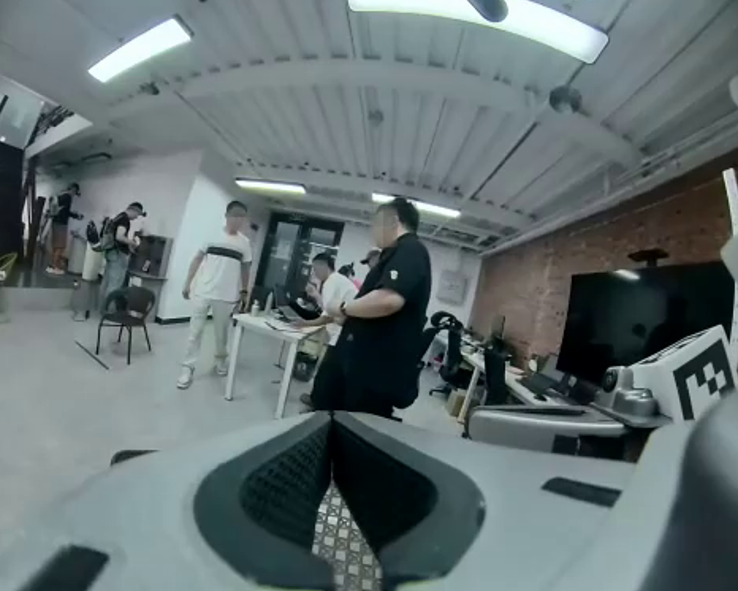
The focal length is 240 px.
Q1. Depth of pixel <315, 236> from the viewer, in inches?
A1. about 181.9 inches

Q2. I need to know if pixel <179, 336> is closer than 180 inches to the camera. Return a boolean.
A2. true

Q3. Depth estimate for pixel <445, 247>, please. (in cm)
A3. about 482.1 centimeters

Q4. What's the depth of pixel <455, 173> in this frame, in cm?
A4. about 283.1 centimeters

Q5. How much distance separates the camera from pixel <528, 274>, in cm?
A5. about 314.4 centimeters

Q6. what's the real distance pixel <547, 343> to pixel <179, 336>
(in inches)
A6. about 177.9 inches

